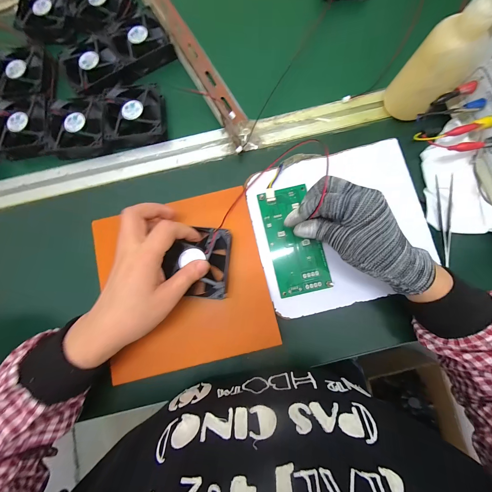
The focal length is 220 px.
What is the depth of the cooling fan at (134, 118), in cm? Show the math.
Edges: (134, 85), (134, 148)
Real size ≈ 9.1 cm
Size in pixels = 148 − 85 = 63 px
Distance = focal length × real size ÷ size in pixels = 220 × 9.1 ÷ 63 = 31.8 cm
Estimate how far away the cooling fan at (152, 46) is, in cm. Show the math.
Edges: (116, 81), (174, 50)
Real size ≈ 10.0 cm
Size in pixels = √((174 − 116)² + (81 − 50)²) = 66 px
Distance = focal length × real size ÷ size in pixels = 220 × 10.0 ÷ 66 = 33.3 cm
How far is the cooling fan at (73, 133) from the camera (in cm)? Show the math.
Edges: (77, 98), (77, 159)
Real size ≈ 8.8 cm
Size in pixels = 159 − 98 = 61 px
Distance = focal length × real size ÷ size in pixels = 220 × 8.8 ÷ 61 = 31.7 cm
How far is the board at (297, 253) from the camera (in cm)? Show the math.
Edges: (281, 188), (307, 292)
Real size ≈ 13.4 cm
Size in pixels = √((307 − 281)² + (292 − 188)²) = 107 px
Distance = focal length × real size ÷ size in pixels = 220 × 13.4 ÷ 107 = 27.6 cm
